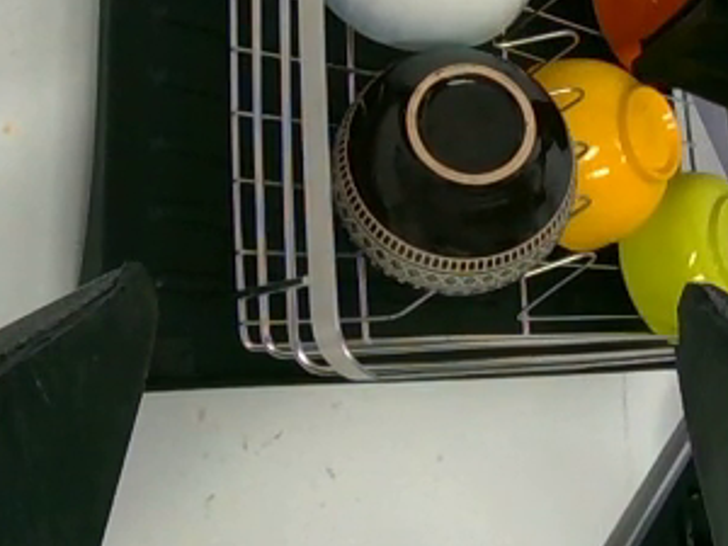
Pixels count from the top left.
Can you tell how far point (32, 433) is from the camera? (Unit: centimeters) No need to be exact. Around 11 centimeters.
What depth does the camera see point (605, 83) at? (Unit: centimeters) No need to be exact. Estimated at 49 centimeters.
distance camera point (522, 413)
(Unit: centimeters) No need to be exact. Approximately 58 centimeters.
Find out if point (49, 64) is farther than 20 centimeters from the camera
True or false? true
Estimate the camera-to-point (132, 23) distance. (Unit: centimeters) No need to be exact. Looks like 40 centimeters.
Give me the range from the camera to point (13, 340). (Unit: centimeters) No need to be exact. 12 centimeters from the camera.
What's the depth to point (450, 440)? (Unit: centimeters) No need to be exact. Roughly 54 centimeters.
